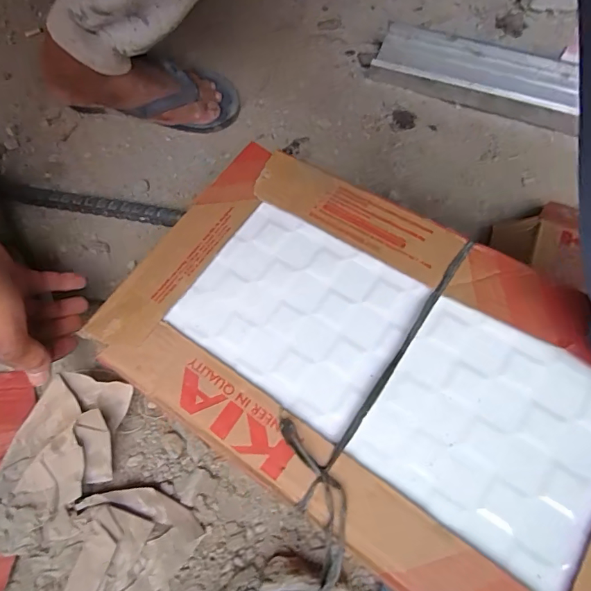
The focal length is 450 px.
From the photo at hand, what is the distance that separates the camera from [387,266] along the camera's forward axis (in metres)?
0.397

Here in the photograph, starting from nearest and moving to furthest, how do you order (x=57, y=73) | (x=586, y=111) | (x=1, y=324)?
1. (x=586, y=111)
2. (x=1, y=324)
3. (x=57, y=73)

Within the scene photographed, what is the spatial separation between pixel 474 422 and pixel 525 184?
395 millimetres

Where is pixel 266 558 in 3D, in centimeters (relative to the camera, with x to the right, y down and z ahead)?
(-2.8, 23.1, 38.3)

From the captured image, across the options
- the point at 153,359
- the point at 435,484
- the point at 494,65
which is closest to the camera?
the point at 435,484

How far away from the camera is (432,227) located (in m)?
0.409

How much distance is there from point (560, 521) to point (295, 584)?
0.636ft

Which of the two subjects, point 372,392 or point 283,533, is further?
point 283,533

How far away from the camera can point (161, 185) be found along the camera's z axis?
1.871 feet

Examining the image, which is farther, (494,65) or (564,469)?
(494,65)

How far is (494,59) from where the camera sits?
0.712 metres

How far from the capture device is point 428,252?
0.398 meters

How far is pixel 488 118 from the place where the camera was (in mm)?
680

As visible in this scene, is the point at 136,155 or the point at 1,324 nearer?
the point at 1,324

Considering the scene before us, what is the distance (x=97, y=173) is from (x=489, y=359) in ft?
1.630

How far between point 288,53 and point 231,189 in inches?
16.01

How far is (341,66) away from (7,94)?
0.503 m

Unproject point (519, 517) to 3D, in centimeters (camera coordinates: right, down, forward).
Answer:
(14.9, 15.2, 32.0)

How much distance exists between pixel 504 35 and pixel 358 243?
1.983 feet

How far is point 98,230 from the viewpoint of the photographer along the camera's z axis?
0.526 metres

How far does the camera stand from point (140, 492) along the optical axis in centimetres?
38.0

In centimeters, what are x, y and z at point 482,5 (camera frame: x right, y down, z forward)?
(30.7, -48.9, 85.4)

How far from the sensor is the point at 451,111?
0.694 m
